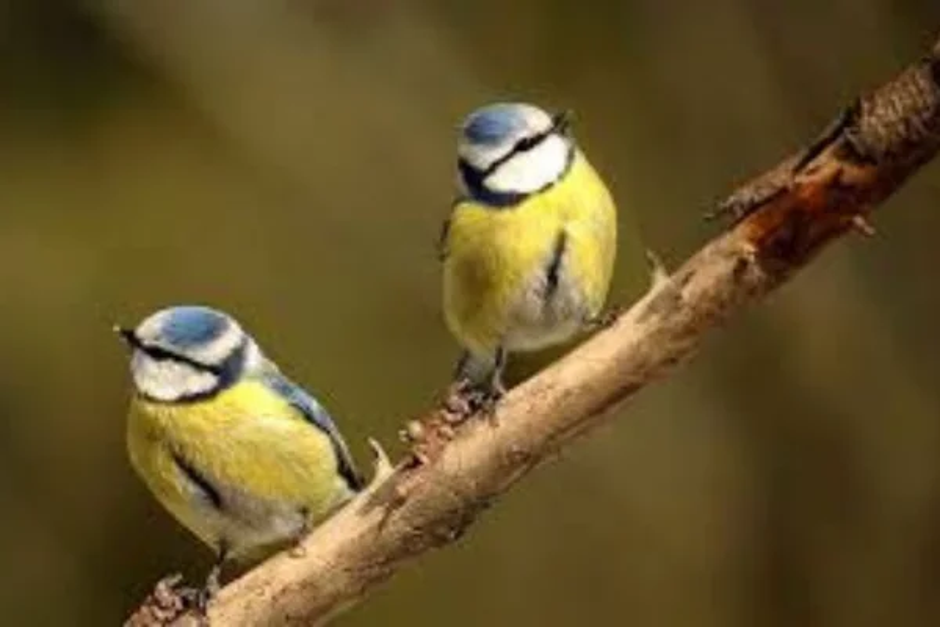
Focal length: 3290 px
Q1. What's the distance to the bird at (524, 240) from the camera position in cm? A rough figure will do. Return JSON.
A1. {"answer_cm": 89}

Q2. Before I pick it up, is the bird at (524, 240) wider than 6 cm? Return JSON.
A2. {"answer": false}

